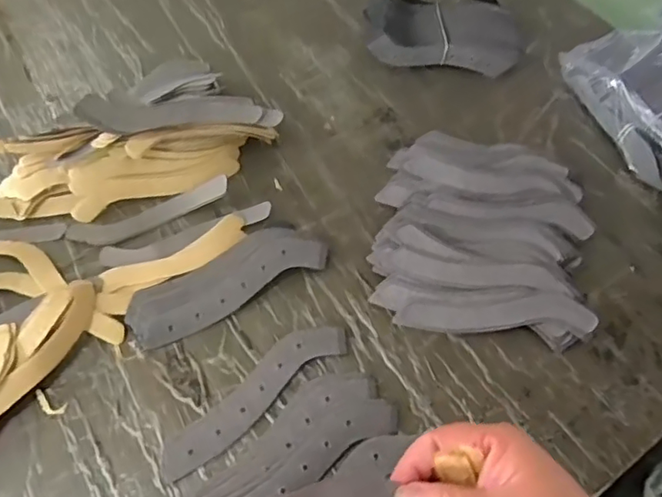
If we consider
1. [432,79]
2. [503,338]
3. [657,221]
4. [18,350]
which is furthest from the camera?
[432,79]

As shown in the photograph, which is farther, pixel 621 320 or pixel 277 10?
pixel 277 10

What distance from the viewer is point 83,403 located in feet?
1.352

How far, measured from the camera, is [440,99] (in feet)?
1.973

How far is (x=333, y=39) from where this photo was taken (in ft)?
2.100

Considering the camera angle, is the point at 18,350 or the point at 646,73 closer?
the point at 18,350

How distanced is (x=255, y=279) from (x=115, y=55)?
33.5cm

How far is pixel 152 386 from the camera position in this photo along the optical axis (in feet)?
1.384

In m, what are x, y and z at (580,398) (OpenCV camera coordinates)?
(0.194, 0.116, 0.423)

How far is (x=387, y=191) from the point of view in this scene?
1.660 feet

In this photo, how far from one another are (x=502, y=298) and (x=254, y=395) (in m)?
0.215

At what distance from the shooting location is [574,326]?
438 mm

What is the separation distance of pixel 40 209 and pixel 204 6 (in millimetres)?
325

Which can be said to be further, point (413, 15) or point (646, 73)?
point (413, 15)

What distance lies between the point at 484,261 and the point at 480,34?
28.9cm

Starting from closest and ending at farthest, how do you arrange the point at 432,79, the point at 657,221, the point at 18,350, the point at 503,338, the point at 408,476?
the point at 408,476 → the point at 18,350 → the point at 503,338 → the point at 657,221 → the point at 432,79

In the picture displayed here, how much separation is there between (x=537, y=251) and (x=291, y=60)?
0.344 m

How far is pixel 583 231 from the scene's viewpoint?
0.489 metres

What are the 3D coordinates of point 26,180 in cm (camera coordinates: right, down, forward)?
(-26.9, -6.0, 49.6)

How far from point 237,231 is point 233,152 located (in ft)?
0.302

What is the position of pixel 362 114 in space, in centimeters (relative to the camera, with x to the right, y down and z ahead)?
(3.4, -14.3, 58.3)

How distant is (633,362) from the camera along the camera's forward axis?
436mm

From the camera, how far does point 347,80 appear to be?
60.5 cm
